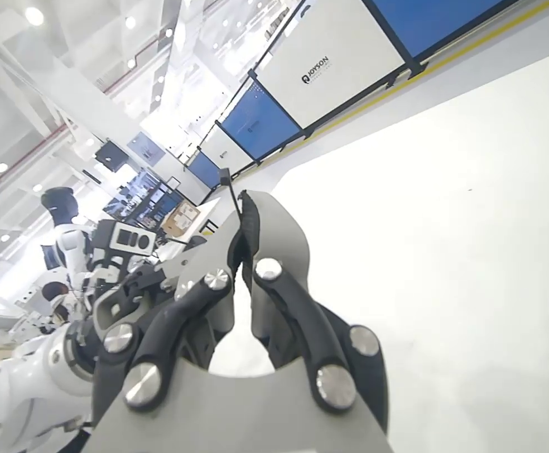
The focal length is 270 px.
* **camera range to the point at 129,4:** 475.8cm.
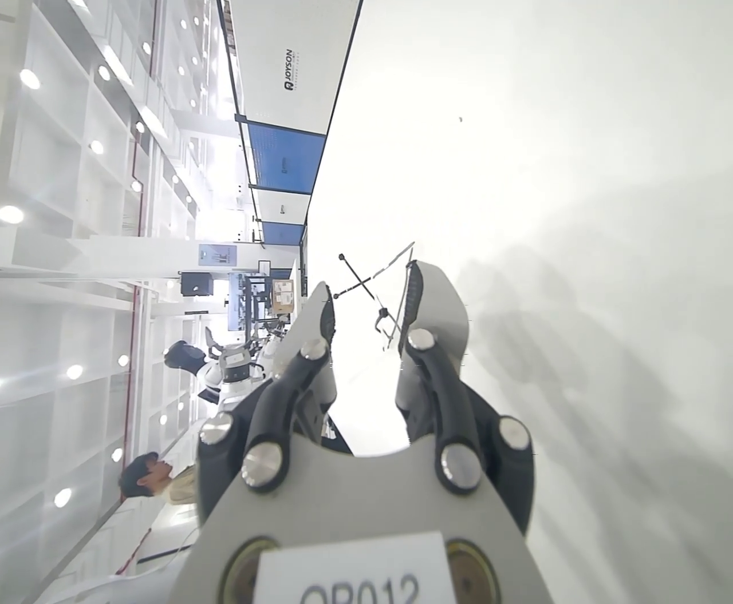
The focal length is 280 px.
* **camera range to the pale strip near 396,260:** 23.0cm.
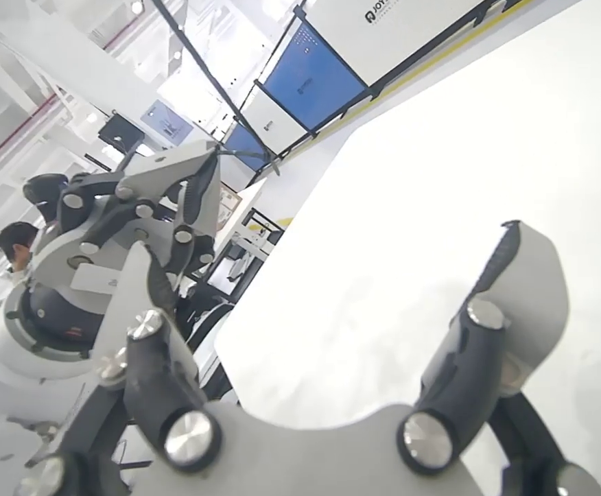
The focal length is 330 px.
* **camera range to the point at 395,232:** 35.2cm.
